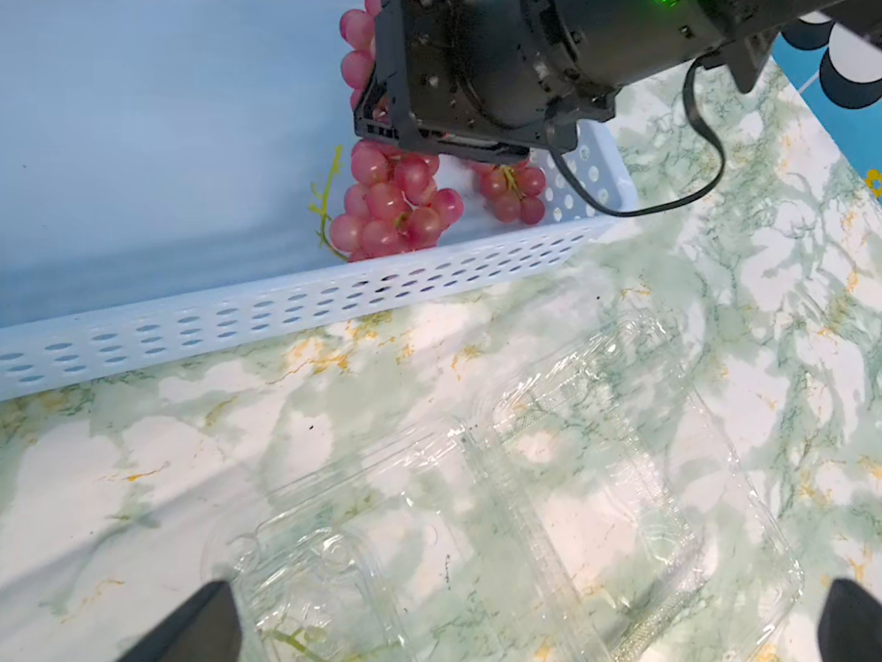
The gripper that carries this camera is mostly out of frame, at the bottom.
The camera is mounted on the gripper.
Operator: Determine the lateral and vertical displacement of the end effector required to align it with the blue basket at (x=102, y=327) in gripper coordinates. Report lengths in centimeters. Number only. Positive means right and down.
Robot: -15.6, 2.9
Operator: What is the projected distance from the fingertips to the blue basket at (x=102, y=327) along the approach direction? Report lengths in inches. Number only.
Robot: 5.1
